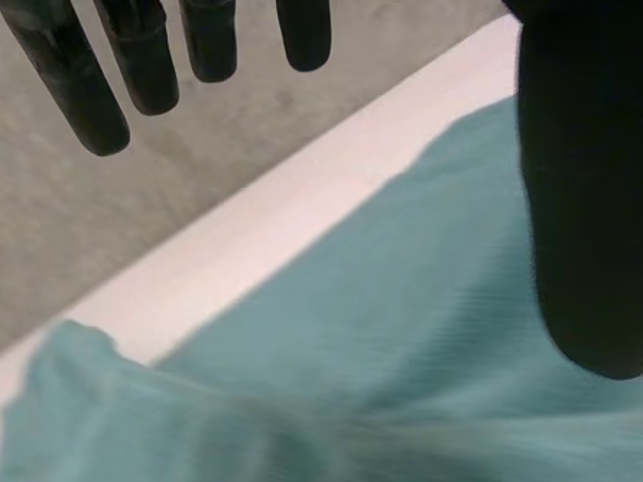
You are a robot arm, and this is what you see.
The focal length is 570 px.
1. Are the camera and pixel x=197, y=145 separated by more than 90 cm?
no
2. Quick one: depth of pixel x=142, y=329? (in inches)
22.5 in
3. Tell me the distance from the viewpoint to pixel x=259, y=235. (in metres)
0.651 m
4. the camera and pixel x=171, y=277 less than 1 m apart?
yes
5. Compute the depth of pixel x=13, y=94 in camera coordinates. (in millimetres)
625 mm
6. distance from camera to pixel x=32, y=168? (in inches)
25.4 in
